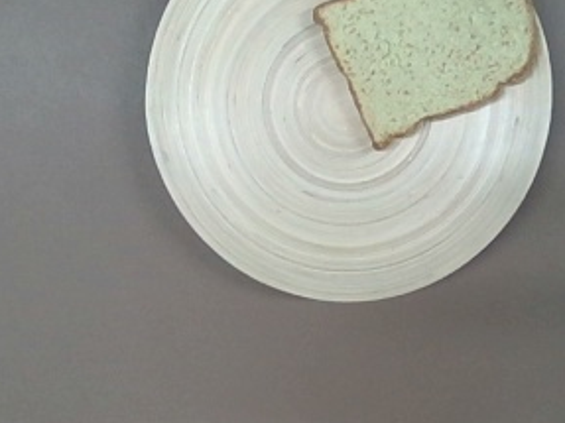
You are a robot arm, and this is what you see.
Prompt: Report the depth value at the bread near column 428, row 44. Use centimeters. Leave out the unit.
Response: 56.2

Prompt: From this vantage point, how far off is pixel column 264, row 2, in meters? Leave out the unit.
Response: 0.586

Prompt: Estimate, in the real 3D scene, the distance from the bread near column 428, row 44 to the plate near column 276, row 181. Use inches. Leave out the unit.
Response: 6.2

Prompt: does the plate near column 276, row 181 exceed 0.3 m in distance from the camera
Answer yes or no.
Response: yes

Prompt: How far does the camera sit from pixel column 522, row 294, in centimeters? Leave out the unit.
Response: 62.7

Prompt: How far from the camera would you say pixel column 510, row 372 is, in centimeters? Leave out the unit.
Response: 63.6

